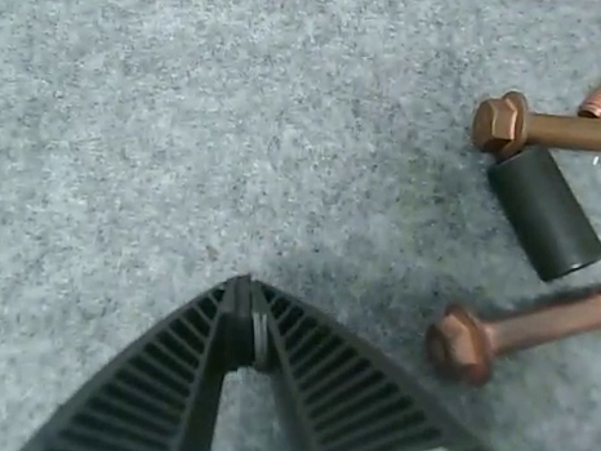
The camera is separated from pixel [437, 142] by 18.0 centimeters.
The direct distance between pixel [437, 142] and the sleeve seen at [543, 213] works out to 3.9 centimeters.
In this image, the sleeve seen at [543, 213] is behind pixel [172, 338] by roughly 4.8 centimeters.
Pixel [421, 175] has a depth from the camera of 17.6 centimeters.
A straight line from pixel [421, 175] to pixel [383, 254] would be 2.8 centimeters long.
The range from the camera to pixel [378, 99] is 18.5 centimeters.
